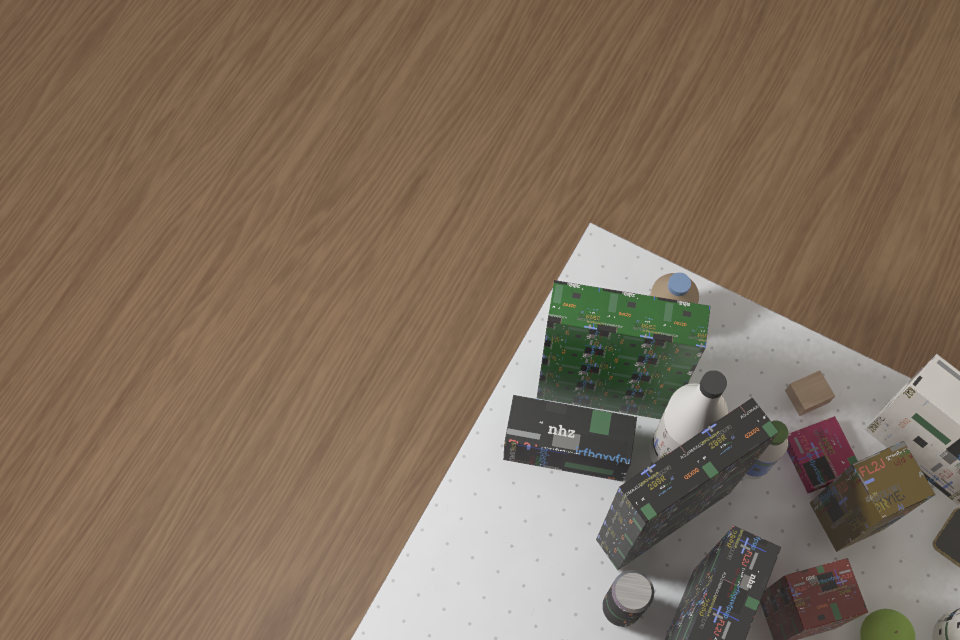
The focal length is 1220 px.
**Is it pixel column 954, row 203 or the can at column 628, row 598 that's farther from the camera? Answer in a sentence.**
Checking pixel column 954, row 203 against the can at column 628, row 598, the farther from the camera turns out to be pixel column 954, row 203.

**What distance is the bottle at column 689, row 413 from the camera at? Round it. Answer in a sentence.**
Along the camera's viewing axis, the bottle at column 689, row 413 is 1.5 metres out.

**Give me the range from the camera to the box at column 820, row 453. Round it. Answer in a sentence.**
Measured from the camera, the box at column 820, row 453 is 1.7 metres away.

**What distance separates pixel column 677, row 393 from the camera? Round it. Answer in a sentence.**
The camera sees pixel column 677, row 393 at a depth of 1.5 metres.

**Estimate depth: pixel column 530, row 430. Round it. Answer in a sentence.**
Along the camera's viewing axis, pixel column 530, row 430 is 1.6 metres out.

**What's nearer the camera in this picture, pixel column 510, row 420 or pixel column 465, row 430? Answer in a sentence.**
Comparing how far pixel column 510, row 420 and pixel column 465, row 430 are from the camera, the nearer is pixel column 510, row 420.

